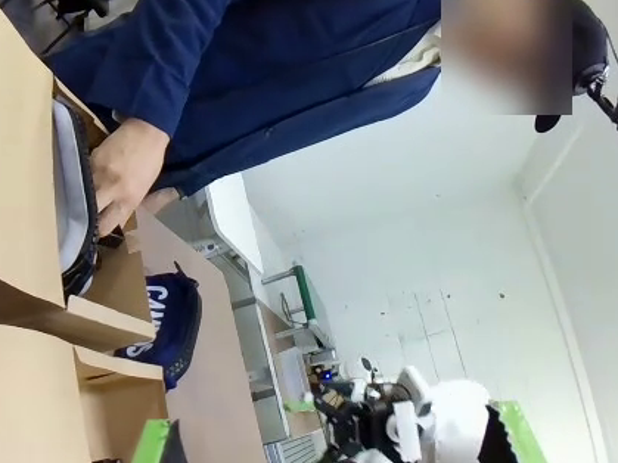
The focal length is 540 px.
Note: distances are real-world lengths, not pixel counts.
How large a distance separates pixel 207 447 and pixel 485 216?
125.86 inches

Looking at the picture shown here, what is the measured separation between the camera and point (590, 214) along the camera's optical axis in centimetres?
280.0

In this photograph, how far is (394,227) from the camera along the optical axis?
3686mm

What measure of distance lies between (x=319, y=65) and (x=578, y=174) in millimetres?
2621

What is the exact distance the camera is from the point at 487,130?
3.220 metres

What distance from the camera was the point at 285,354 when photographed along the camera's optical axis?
7.809 ft

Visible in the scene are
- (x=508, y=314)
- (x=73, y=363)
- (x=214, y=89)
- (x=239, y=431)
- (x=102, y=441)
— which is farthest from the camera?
(x=508, y=314)

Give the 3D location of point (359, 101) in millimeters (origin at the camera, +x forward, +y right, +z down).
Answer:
(790, 75, -197)

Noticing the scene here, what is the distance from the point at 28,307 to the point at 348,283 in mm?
3194

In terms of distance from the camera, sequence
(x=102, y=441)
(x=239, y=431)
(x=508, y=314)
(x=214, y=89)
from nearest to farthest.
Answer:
1. (x=102, y=441)
2. (x=214, y=89)
3. (x=239, y=431)
4. (x=508, y=314)

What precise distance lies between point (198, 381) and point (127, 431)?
34.8 centimetres

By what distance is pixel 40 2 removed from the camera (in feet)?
7.209

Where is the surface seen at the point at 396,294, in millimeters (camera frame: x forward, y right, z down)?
(3460, 571, 406)

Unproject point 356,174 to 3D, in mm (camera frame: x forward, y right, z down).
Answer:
(3423, 302, -367)

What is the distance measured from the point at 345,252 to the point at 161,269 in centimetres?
281.9

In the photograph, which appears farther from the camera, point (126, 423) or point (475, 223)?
point (475, 223)

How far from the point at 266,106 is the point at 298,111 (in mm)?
49

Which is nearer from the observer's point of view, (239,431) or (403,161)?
(239,431)

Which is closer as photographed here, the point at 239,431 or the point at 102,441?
the point at 102,441

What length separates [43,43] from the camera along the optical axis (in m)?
2.165

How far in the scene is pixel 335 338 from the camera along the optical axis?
134.08 inches

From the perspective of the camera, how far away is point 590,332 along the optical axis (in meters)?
2.949

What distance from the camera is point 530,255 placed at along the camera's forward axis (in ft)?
11.365
